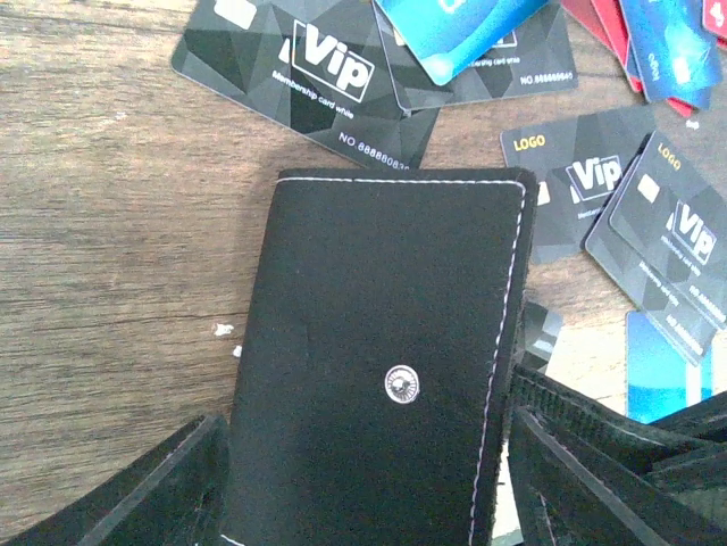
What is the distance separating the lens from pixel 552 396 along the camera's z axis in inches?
3.85

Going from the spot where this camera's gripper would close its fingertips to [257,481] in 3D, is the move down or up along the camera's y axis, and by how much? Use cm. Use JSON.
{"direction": "down", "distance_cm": 1.8}

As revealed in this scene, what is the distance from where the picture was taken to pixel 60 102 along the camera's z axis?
122 millimetres

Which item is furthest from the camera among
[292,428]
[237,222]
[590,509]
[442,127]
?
[442,127]

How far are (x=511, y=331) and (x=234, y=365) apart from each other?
0.273 feet

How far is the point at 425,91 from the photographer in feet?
0.524

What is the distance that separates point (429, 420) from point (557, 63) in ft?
0.521

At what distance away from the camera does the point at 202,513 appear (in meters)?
0.081

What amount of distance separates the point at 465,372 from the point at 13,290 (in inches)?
4.67

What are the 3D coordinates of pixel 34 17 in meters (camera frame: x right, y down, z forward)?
(-0.091, -0.071, 0.121)

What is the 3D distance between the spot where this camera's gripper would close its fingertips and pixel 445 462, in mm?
17

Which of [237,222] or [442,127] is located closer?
[237,222]

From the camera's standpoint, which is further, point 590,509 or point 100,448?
point 100,448

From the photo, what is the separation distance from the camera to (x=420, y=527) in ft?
0.312

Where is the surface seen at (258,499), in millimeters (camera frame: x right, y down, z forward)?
(-28, 57, 113)

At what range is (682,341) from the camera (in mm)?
200

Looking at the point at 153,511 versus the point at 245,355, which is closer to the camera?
the point at 153,511

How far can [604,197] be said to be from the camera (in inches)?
7.39

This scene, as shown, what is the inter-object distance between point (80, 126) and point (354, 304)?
9.3cm

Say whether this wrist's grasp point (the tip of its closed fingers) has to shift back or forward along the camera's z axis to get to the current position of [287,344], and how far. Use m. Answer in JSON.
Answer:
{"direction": "forward", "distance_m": 0.021}

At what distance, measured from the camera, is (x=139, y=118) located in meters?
0.129

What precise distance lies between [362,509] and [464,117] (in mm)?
135

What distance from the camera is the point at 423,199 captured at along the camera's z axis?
108 millimetres

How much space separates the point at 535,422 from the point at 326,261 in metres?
0.062

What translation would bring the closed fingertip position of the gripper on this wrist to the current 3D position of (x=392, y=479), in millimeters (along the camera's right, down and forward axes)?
(5, 11, 4)

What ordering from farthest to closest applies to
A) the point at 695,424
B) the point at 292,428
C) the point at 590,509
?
the point at 292,428 > the point at 695,424 > the point at 590,509

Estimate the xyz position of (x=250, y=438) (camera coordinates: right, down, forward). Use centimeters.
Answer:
(-3.1, 4.2, 11.7)
